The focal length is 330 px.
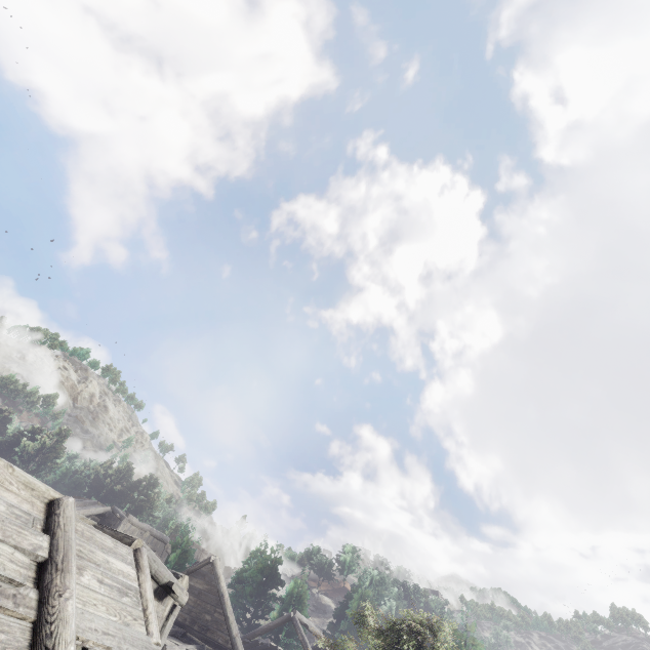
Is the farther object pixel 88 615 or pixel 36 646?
pixel 88 615

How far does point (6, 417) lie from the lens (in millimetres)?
62180

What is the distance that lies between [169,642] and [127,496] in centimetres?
6981

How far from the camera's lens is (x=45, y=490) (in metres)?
7.14

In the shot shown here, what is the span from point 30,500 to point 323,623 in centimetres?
9577

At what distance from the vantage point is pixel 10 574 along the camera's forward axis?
515cm

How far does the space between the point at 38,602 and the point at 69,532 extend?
145 cm

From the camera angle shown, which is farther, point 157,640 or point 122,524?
point 122,524

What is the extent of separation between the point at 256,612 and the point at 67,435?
44.1 meters

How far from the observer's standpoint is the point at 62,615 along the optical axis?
196 inches

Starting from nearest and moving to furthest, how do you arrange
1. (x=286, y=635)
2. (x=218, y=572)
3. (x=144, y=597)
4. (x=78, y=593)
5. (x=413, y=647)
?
(x=78, y=593) → (x=144, y=597) → (x=413, y=647) → (x=218, y=572) → (x=286, y=635)

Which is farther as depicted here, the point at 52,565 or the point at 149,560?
the point at 149,560

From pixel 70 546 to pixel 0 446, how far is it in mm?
67659

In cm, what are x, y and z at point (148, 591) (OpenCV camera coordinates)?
(-407, 613, 751)

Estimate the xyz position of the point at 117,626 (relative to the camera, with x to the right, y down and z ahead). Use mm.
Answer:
(-3891, 5657, 6111)

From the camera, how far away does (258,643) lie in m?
22.2

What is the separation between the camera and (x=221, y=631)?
15.0m

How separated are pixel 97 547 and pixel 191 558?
28964 mm

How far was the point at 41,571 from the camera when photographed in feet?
18.6

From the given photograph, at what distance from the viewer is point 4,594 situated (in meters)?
4.82

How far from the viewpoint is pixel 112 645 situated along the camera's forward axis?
569 cm

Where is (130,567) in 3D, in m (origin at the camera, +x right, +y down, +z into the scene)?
(-4.64, 5.79, 7.79)

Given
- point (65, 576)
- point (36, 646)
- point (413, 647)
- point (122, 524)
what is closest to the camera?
point (36, 646)
